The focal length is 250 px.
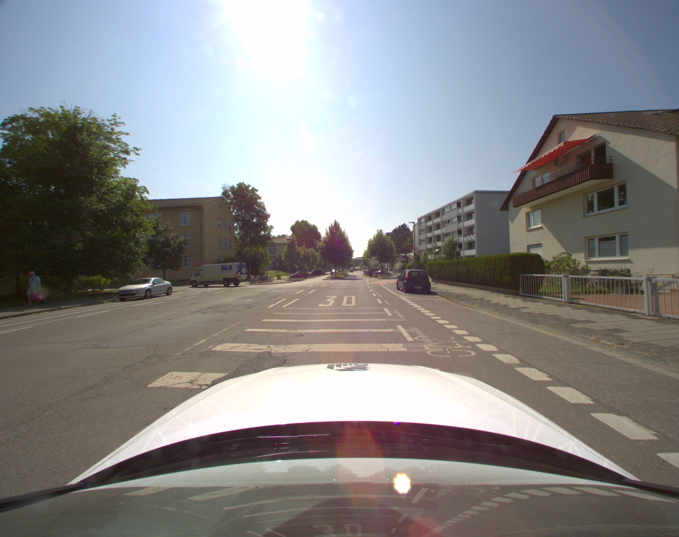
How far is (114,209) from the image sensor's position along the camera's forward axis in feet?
63.9

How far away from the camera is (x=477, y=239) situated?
1730 inches

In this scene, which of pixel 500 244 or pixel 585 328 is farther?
pixel 500 244

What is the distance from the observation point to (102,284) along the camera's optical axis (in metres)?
23.3

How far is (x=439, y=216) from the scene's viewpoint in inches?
2355

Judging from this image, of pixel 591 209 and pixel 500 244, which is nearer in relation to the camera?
pixel 591 209

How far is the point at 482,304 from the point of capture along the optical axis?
1053 cm

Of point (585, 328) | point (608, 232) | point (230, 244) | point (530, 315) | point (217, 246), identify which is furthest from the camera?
point (230, 244)

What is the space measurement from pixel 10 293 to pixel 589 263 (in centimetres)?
3938

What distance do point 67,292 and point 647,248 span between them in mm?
40913

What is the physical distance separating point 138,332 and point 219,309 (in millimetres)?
3686

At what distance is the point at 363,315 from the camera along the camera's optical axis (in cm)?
837

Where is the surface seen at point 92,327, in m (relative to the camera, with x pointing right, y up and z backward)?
(-7.47, -1.77, -7.54)

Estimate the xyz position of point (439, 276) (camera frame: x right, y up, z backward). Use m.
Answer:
(8.40, -0.84, -22.48)

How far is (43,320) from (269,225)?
163ft

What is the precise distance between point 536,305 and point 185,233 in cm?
4814

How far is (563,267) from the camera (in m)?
14.5

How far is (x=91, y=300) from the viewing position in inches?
623

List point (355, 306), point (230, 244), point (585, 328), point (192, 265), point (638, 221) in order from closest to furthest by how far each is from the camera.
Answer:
point (585, 328) → point (355, 306) → point (638, 221) → point (192, 265) → point (230, 244)

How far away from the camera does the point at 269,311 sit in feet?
30.8

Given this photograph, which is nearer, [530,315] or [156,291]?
[530,315]

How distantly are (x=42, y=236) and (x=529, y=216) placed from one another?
34.2 meters

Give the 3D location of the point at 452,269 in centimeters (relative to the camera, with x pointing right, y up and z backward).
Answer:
(802, -21, -1888)
